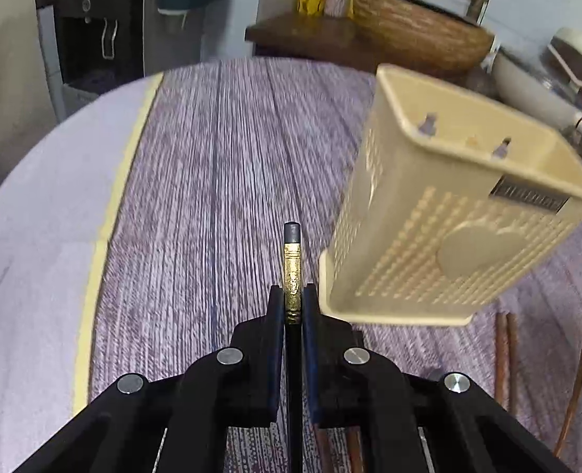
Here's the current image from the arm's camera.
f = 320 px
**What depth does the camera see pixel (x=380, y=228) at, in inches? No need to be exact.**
6 inches.

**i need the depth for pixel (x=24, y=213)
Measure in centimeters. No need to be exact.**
23 centimeters.

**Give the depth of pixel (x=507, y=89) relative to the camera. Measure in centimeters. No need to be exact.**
57 centimeters.

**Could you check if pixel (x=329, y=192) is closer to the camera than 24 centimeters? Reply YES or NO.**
NO.

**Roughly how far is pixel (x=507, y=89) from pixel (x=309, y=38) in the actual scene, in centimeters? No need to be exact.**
49 centimeters.

